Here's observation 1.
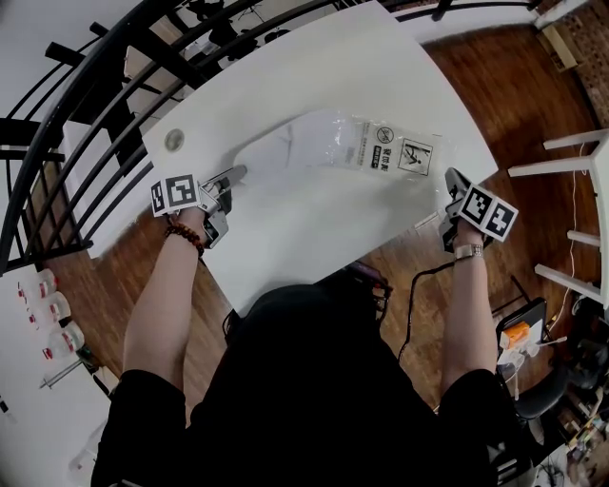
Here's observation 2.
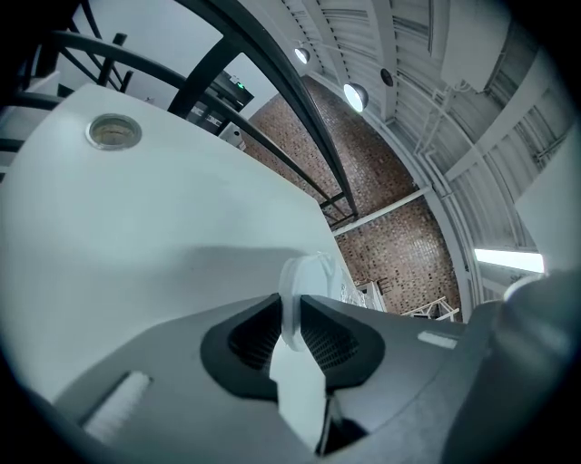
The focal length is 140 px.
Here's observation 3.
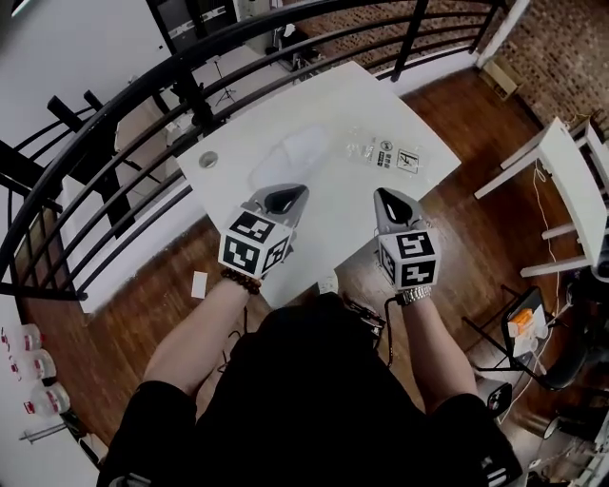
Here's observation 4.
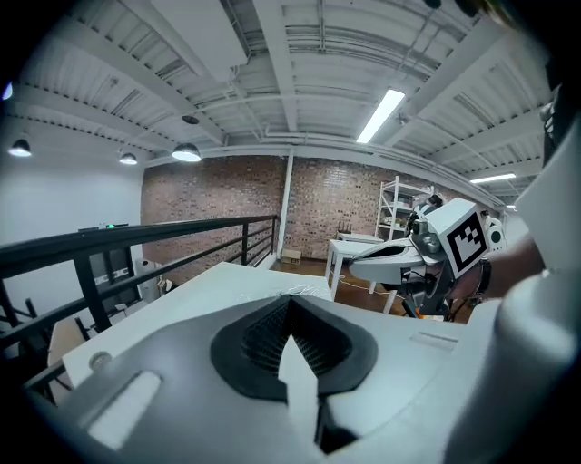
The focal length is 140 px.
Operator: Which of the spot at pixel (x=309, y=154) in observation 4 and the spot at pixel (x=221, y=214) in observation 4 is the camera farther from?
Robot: spot at pixel (x=221, y=214) in observation 4
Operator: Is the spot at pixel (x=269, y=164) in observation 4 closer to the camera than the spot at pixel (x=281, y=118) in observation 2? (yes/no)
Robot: yes
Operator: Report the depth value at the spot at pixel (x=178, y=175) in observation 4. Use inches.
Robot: 131
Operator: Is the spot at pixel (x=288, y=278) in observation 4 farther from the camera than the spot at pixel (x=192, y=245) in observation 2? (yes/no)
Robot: yes
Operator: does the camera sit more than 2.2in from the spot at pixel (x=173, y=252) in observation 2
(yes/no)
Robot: yes
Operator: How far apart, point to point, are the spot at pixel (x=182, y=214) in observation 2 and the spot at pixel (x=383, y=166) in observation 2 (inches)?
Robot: 134
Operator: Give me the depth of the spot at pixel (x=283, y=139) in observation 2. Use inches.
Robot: 148
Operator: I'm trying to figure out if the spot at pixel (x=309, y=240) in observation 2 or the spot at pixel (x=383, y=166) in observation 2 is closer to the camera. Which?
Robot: spot at pixel (x=309, y=240) in observation 2
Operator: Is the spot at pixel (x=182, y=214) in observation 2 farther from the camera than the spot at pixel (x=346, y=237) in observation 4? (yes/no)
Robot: no
